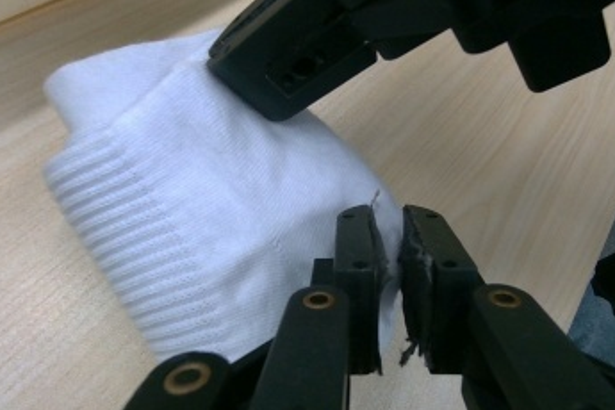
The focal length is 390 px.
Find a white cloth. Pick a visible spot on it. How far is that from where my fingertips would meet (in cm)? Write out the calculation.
Where the fingertips would meet: pixel (389, 236), depth ≈ 11.4 cm
White cloth: pixel (202, 191), depth ≈ 9.4 cm
Forward = object depth - fingertip depth = 9.4 - 11.4 = -2.0 cm
Right of the fingertips ≈ -4.7 cm
Down from the fingertips ≈ -1.2 cm
Straight-line distance = √(forward² + right² + down²) = √((-2.0)² + (-4.7)² + (-1.2)²) = 5.2 cm
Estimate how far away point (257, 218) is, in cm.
9.8
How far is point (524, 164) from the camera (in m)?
0.196
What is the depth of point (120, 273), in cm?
9.1
